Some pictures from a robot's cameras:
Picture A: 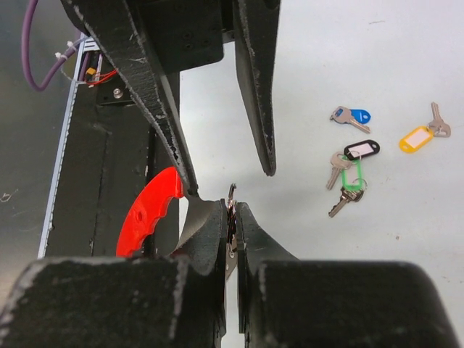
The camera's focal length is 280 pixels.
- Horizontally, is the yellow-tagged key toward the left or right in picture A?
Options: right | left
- right
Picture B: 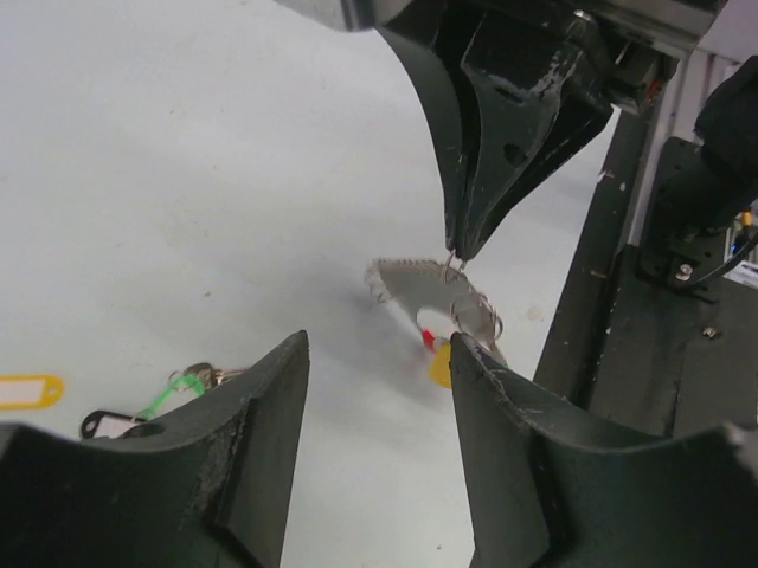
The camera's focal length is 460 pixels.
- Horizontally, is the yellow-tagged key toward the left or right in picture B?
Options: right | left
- left
